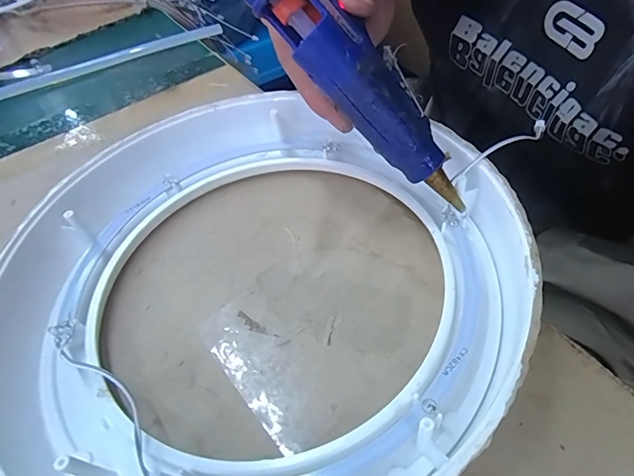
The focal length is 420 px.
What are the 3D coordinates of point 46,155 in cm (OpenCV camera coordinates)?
(-17.0, -5.2, 29.5)

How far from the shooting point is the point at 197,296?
210mm

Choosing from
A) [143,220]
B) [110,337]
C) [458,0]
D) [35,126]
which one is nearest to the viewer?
[110,337]

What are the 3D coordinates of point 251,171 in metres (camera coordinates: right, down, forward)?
(-0.035, -0.037, 0.247)

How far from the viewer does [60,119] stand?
31.9cm

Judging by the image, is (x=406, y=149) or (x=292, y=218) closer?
(x=406, y=149)

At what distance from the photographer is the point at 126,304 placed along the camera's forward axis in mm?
211

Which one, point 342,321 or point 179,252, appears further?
point 179,252

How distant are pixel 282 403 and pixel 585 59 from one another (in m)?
0.25

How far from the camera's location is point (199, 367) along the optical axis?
0.600 feet

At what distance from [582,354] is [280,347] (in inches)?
4.95

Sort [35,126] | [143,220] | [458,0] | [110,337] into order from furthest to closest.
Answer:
[35,126] → [458,0] → [143,220] → [110,337]

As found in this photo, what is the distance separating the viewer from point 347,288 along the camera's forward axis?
0.644 feet

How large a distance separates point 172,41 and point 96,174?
19.4cm

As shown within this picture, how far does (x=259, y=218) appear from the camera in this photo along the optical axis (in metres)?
0.23

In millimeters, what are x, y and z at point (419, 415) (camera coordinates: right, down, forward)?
(36, 62, 143)

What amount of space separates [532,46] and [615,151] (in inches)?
3.41

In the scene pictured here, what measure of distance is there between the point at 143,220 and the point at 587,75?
0.26 m

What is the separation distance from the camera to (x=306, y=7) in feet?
0.55

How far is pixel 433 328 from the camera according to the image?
0.18 metres

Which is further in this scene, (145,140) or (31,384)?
(145,140)

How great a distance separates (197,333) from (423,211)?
0.12 meters

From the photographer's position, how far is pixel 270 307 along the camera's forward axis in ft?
0.65
